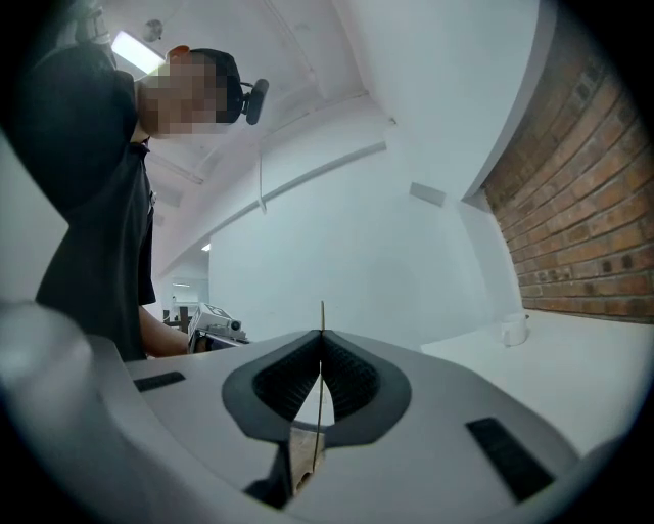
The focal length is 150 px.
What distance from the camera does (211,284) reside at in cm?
173.4

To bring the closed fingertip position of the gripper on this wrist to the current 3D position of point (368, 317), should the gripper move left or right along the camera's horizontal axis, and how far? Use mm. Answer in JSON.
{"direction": "right", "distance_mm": 281}

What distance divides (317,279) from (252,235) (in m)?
0.895

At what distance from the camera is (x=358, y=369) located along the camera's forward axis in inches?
2.74

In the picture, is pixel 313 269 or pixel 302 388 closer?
pixel 302 388

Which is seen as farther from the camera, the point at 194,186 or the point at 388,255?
the point at 194,186

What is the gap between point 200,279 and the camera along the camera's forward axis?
2.708 metres

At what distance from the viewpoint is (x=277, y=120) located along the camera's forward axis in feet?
5.477

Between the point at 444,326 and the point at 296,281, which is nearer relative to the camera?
the point at 444,326

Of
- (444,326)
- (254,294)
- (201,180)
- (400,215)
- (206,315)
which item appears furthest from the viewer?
(201,180)

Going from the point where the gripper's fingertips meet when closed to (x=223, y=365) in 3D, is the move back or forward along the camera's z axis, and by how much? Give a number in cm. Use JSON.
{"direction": "back", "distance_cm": 5.1}

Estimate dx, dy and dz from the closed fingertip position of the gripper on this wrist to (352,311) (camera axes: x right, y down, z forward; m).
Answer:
(0.182, 0.310, 0.873)

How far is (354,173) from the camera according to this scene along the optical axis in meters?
1.194

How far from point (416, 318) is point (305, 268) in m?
0.848

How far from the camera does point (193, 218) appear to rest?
231.8 centimetres

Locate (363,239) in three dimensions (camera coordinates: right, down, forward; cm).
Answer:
(26.3, -11.8, 105.3)

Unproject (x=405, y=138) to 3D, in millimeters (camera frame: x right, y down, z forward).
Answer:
(598, -887, 913)

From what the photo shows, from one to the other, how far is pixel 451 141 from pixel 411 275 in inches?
30.65

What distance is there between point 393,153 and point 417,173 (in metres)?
0.352

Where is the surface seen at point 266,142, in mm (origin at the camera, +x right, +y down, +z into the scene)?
(-821, -1576, 1769)

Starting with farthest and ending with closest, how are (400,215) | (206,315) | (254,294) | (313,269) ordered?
(254,294) > (313,269) > (400,215) > (206,315)

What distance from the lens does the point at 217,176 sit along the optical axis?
221.9cm

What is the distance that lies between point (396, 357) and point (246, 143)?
294.6cm

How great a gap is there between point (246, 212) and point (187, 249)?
5.542 feet

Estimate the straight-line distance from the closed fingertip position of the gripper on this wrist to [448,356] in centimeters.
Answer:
69.3

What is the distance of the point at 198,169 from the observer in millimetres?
2183

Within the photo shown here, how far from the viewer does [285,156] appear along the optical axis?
1.526m
